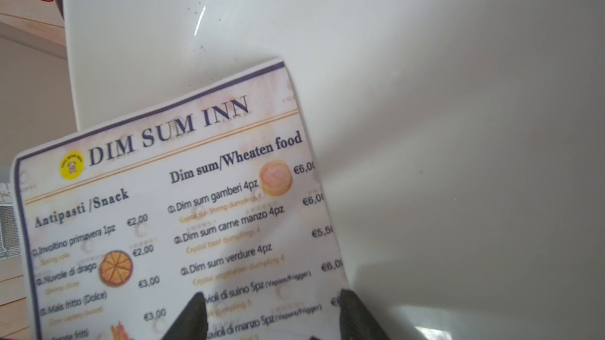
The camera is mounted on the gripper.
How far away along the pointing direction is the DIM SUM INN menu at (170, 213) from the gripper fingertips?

1.1 in forward.

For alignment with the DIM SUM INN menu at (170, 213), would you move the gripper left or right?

Pretty sure it's left.

